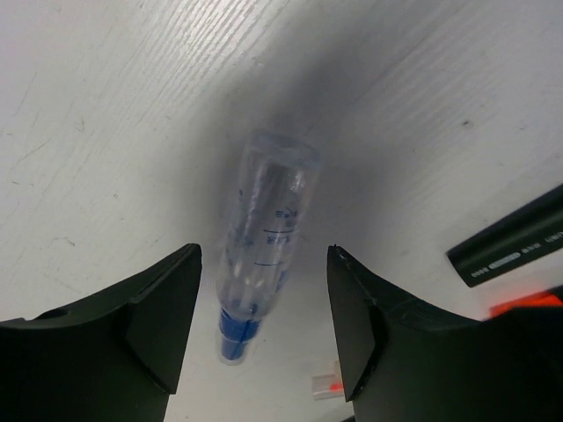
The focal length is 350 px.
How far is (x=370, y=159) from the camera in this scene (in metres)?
0.158

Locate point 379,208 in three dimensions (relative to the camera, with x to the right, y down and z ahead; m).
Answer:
(0.052, -0.003, 0.170)

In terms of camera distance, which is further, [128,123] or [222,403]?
[222,403]

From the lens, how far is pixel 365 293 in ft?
0.299

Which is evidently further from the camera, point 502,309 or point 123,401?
point 502,309

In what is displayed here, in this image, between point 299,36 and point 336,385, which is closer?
point 299,36

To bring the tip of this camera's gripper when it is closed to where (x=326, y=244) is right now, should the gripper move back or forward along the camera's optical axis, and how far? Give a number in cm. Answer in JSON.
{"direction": "forward", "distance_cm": 3.3}

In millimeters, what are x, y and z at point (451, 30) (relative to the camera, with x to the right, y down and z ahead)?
(68, -70, 130)

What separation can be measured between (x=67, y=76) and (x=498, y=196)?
20.2 centimetres

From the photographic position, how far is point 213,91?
0.145 meters

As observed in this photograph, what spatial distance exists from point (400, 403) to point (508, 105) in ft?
0.442

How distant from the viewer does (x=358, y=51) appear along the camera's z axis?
0.135 meters

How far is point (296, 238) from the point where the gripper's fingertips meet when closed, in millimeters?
35

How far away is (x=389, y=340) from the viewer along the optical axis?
67 mm

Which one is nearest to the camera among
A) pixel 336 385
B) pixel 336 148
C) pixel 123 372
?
pixel 123 372

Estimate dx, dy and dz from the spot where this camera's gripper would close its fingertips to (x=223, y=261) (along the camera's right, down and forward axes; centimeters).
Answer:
(-2.1, 0.8, 3.0)

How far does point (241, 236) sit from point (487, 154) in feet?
0.384

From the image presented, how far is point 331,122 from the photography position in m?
0.150

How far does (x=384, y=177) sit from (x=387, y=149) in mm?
14

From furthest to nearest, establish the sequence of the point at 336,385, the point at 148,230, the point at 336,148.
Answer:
the point at 336,385
the point at 148,230
the point at 336,148

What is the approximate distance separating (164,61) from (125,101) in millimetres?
25

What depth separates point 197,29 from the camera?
5.24 inches

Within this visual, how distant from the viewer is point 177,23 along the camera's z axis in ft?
0.434

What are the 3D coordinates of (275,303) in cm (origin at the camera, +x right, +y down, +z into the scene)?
(0.1, 5.3, 20.4)

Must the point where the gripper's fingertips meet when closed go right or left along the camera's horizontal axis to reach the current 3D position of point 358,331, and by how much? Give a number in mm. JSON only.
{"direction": "right", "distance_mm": 27}

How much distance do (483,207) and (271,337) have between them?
0.142 meters

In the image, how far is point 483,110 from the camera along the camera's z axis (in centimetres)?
14.5
